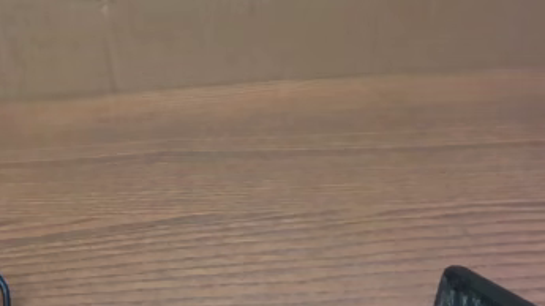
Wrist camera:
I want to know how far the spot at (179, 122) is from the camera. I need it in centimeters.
55 centimeters
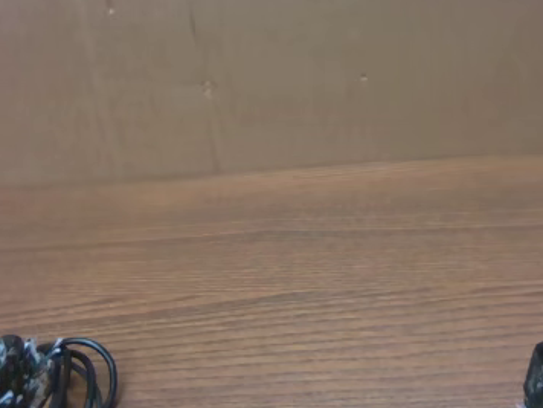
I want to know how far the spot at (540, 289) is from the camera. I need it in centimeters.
37 centimeters
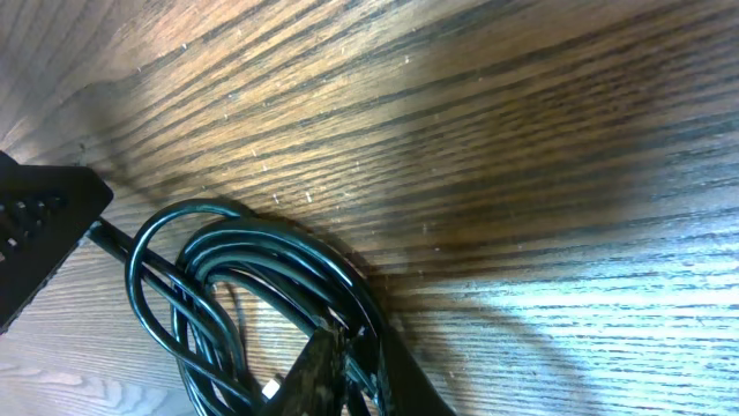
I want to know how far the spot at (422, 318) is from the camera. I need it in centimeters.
11 centimeters
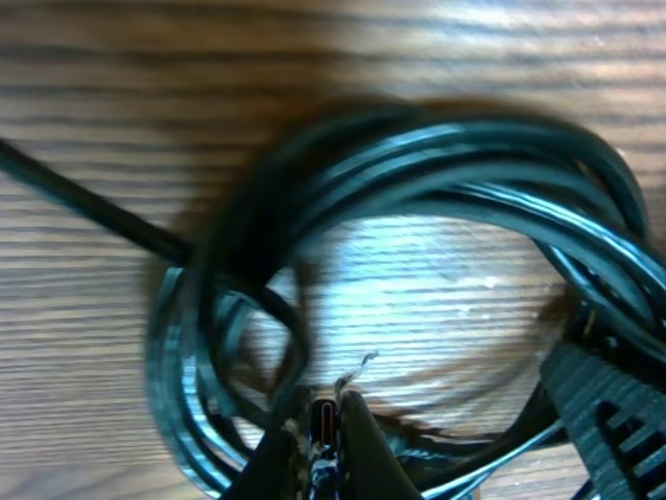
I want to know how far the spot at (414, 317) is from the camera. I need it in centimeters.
12 centimeters
